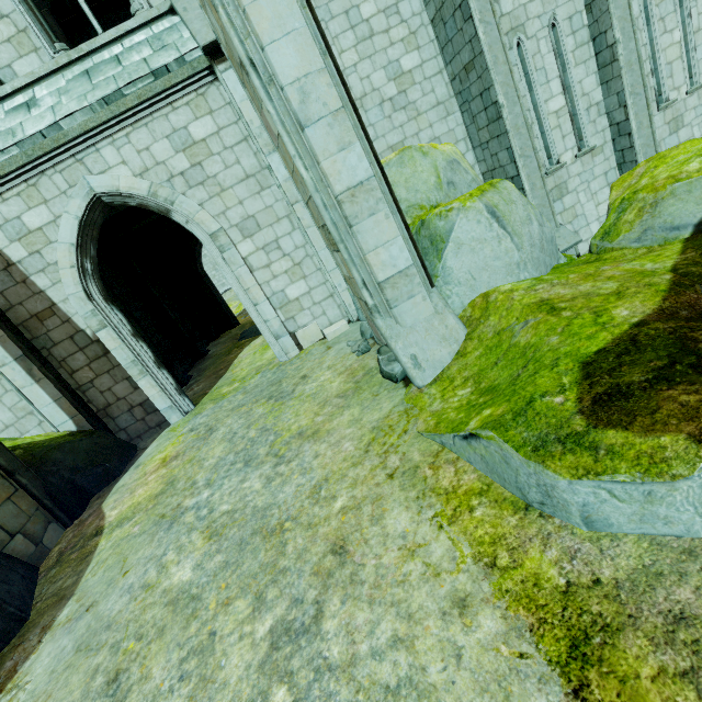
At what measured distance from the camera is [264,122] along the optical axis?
487 centimetres

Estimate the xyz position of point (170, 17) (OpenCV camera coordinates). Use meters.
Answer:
(-3.53, -6.54, 6.87)

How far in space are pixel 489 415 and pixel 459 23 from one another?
30.2 feet

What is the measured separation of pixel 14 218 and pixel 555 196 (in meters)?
12.2

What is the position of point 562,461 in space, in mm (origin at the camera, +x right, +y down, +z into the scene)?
(1237, 646, 2057)

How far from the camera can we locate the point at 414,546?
2527 mm

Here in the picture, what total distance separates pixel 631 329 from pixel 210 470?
5314mm

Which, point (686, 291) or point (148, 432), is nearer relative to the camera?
point (686, 291)

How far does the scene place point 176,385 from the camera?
329 inches

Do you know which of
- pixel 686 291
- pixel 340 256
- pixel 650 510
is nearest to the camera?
pixel 650 510

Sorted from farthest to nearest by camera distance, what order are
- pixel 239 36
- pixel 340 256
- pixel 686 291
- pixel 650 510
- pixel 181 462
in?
pixel 181 462, pixel 340 256, pixel 239 36, pixel 686 291, pixel 650 510

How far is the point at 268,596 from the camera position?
9.09ft

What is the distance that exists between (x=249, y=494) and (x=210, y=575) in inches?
37.8

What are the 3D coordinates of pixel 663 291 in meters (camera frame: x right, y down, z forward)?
(2.68, -0.51, 3.02)

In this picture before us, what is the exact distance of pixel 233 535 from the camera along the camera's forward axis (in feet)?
11.9

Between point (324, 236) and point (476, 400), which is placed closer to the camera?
point (476, 400)

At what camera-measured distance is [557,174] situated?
29.8 ft

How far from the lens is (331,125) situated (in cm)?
365

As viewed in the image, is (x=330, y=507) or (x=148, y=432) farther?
(x=148, y=432)

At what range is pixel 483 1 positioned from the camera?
722 centimetres

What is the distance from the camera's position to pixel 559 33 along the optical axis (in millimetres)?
8219

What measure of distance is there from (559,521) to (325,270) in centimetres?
660

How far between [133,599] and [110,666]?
25.1 inches
